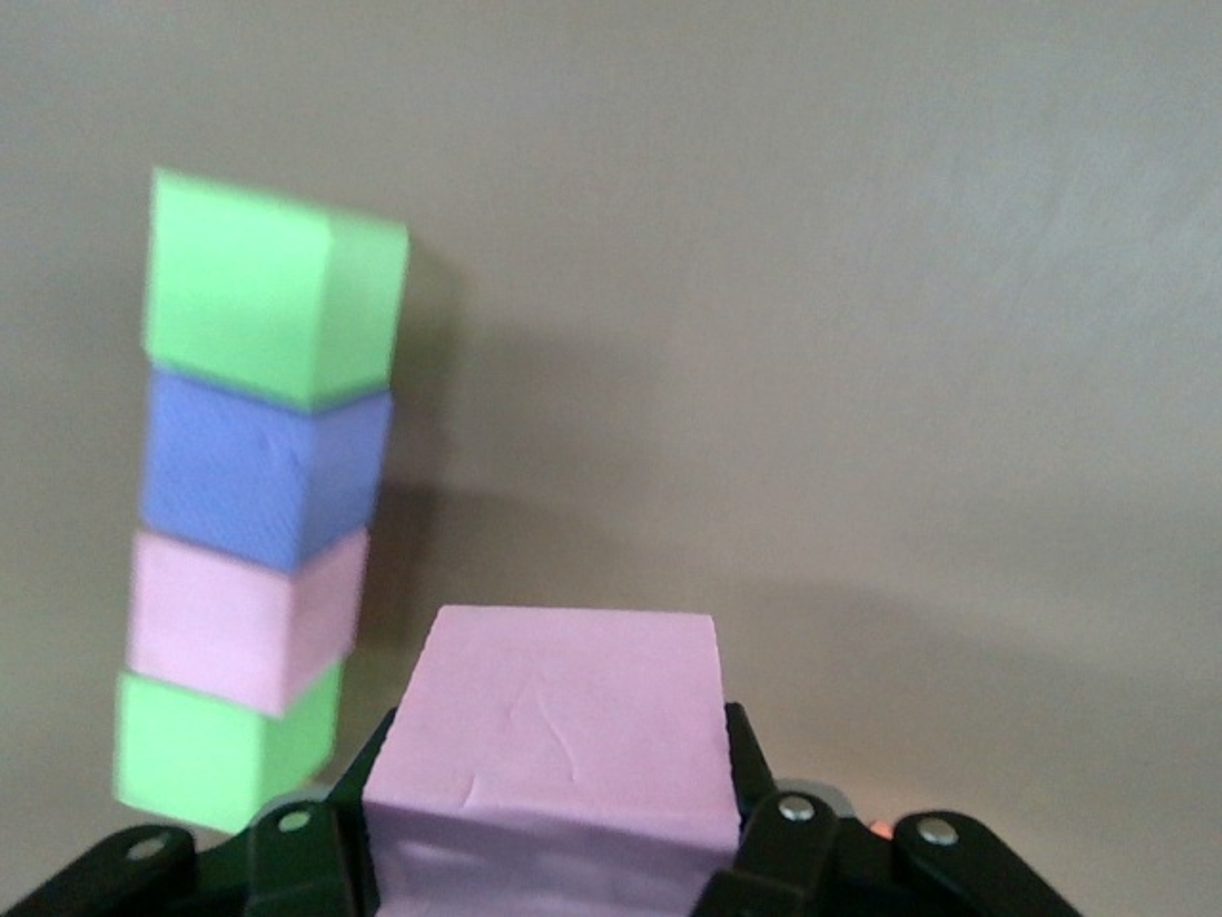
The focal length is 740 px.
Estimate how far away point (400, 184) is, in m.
0.281
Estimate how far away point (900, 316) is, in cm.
26.5
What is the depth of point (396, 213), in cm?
28.5
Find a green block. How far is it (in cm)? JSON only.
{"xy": [273, 291], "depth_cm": 22.5}
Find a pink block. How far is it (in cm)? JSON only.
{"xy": [548, 778], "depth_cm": 11.5}
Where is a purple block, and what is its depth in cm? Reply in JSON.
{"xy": [260, 482], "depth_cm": 24.7}
